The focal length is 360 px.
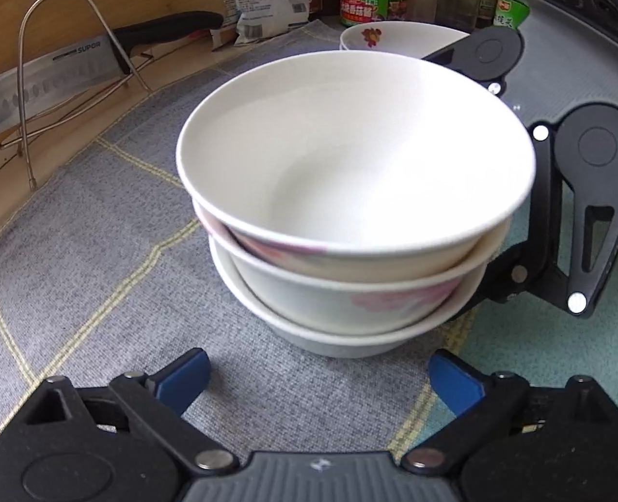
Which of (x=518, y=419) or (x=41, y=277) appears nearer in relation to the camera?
(x=518, y=419)

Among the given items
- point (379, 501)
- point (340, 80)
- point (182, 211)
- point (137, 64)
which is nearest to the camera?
point (379, 501)

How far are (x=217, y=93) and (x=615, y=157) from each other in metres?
0.153

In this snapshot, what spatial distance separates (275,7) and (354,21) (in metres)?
0.114

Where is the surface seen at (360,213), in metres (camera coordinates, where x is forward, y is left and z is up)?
(0.142, -0.020, 0.015)

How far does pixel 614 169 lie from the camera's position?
0.315 ft

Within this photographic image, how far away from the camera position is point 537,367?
14.1 cm

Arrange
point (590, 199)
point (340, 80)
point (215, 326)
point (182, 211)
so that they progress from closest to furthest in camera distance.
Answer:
point (590, 199)
point (340, 80)
point (215, 326)
point (182, 211)

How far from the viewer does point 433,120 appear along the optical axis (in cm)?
13.4

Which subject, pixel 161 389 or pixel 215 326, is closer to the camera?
pixel 161 389

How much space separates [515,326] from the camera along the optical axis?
0.157 meters

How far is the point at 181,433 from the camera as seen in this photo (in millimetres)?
67

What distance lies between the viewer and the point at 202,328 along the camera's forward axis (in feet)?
0.537

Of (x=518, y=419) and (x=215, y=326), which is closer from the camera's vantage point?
(x=518, y=419)

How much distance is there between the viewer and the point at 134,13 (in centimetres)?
26.3

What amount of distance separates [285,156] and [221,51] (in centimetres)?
33.9

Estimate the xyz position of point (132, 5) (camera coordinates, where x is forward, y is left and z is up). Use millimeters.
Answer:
(258, 172, 239)

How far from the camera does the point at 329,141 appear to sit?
15.0 cm

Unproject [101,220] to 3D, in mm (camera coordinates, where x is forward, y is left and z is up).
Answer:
(211, 138, 22)

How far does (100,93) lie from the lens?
1.011 feet

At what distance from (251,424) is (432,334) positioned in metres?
0.090

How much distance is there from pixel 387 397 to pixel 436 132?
0.111 m

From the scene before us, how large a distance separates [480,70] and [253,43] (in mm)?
339
